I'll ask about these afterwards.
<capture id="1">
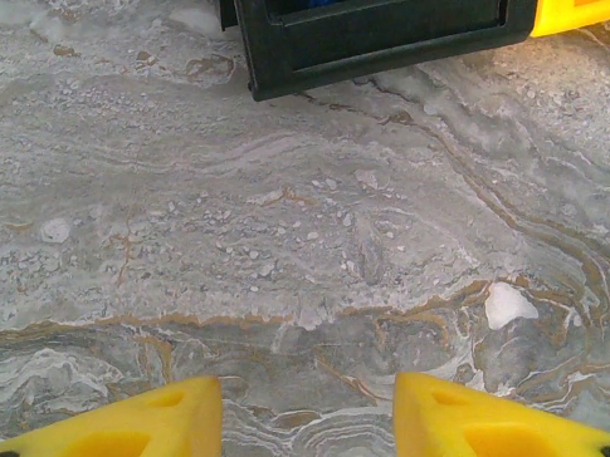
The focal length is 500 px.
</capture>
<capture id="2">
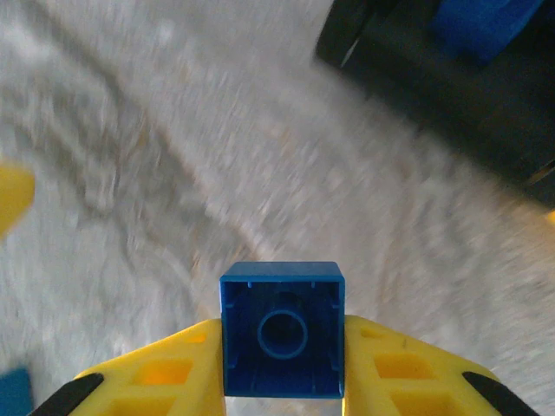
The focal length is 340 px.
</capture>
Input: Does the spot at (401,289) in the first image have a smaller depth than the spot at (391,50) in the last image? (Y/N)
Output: N.
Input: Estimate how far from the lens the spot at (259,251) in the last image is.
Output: 172 mm.
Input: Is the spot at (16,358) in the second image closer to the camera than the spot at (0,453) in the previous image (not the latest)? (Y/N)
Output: N.
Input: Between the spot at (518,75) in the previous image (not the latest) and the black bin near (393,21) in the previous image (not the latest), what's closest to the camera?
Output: The black bin near (393,21) in the previous image (not the latest).
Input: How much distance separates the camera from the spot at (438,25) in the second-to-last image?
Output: 193 mm.
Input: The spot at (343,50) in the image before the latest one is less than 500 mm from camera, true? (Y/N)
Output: Y.
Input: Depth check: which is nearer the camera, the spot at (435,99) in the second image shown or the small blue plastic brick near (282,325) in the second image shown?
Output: The small blue plastic brick near (282,325) in the second image shown.
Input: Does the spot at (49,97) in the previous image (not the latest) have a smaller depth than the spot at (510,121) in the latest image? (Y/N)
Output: N.
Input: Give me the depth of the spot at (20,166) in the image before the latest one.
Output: 195 mm.
